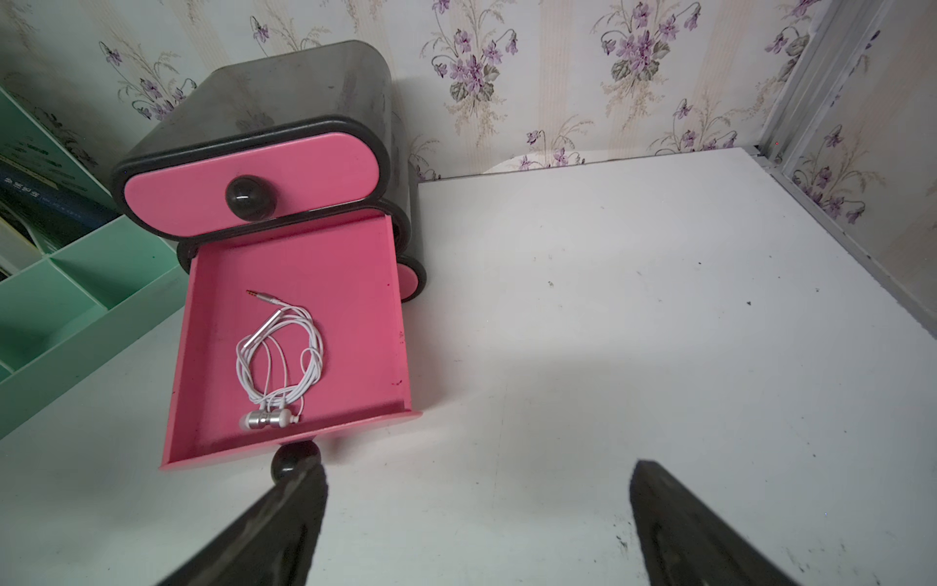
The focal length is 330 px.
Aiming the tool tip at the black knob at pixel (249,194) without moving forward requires 16 centimeters left and 4 centimeters up.
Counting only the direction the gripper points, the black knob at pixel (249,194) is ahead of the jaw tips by 17 centimeters.
